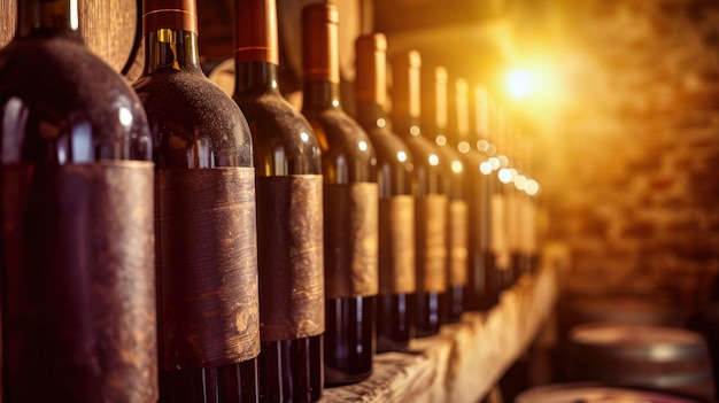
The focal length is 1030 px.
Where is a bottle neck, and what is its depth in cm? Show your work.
Position in the image: (171, 51)
Edges: (145, 49), (199, 53)
Size in pixels = sqrt((199 - 145)**2 + (53 - 49)**2) = 54 px
Actual size ~ 3.4 cm
Distance from the camera = focal length * actual size / size in pixels = 1030 * 3.4 / 54 = 64.9 cm
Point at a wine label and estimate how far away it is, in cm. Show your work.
Position in the image: (208, 266)
Edges: (206, 170), (208, 365)
Size in pixels = sqrt((208 - 206)**2 + (365 - 170)**2) = 195 px
Actual size ~ 11.7 cm
Distance from the camera = focal length * actual size / size in pixels = 1030 * 11.7 / 195 = 61.8 cm
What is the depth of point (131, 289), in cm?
54.0
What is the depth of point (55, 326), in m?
0.520
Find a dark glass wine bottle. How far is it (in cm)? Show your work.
Position in the image: (387, 196)
Edges: (371, 36), (403, 348)
Size in pixels = sqrt((403 - 371)**2 + (348 - 36)**2) = 314 px
Actual size ~ 29.5 cm
Distance from the camera = focal length * actual size / size in pixels = 1030 * 29.5 / 314 = 96.8 cm
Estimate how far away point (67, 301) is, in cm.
52.2
